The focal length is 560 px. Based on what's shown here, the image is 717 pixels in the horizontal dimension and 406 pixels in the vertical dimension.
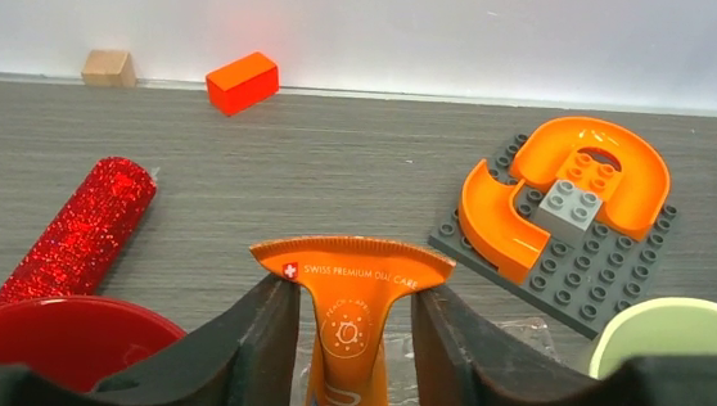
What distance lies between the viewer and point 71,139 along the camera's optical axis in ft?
1.31

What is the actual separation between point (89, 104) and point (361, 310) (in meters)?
0.38

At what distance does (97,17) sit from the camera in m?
0.43

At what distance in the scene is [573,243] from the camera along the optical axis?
34.3 cm

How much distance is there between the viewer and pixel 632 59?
0.46 metres

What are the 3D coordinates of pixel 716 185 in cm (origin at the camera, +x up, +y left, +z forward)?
(1.3, -26.8, 41.0)

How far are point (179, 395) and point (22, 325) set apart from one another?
0.12 metres

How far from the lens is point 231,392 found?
7.7 cm

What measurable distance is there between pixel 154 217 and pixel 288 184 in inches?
3.52

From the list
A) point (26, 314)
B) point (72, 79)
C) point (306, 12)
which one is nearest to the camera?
point (26, 314)

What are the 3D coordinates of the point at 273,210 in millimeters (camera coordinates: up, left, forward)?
(-5, 56, 367)

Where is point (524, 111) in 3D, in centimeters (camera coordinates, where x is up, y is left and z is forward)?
(7.5, -13.6, 45.3)

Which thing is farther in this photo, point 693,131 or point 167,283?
point 693,131

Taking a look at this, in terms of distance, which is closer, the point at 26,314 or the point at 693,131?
the point at 26,314

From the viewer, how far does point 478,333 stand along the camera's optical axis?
0.321 ft

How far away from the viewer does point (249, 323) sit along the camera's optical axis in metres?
0.10

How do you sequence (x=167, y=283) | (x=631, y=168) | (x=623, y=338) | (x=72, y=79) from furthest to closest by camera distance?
(x=72, y=79), (x=631, y=168), (x=167, y=283), (x=623, y=338)

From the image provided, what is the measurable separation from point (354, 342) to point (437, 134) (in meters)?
0.32

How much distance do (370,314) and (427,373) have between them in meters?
0.02

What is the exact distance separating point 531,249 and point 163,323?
238 millimetres

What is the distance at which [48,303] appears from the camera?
0.506ft

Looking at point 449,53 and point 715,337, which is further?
point 449,53

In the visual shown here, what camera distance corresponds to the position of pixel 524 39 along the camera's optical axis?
445 mm
